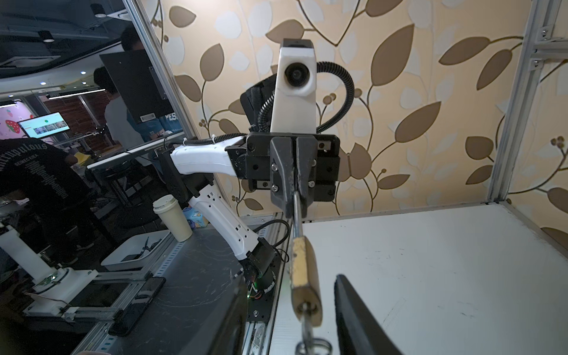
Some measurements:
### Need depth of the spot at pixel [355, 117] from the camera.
65.7 centimeters.

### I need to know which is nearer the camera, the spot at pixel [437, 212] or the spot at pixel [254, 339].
Looks like the spot at pixel [254, 339].

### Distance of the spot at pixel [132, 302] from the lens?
I'd estimate 64.8 centimeters.

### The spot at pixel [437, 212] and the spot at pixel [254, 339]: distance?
It's about 67.2 centimeters.

